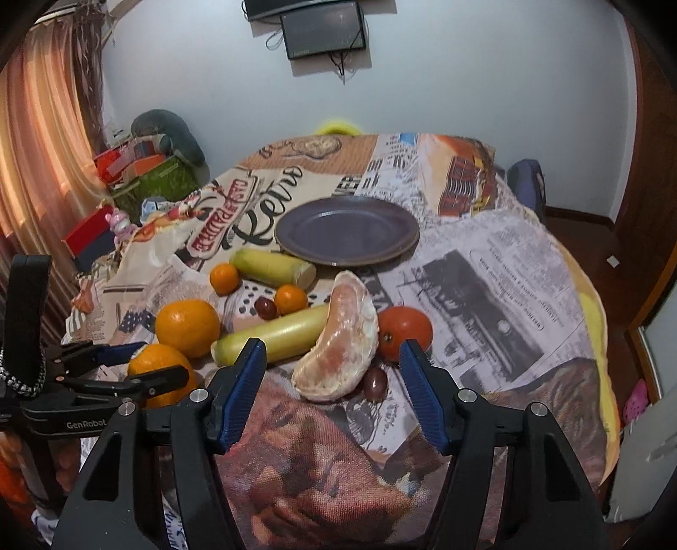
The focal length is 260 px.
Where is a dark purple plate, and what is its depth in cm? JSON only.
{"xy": [339, 232], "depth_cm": 36.2}
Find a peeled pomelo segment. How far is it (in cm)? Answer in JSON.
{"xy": [332, 369], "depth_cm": 18.7}
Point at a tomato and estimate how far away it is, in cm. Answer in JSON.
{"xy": [400, 323], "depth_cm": 19.7}
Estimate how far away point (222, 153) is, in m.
1.426
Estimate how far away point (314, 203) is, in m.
0.412
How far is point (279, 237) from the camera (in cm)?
32.7
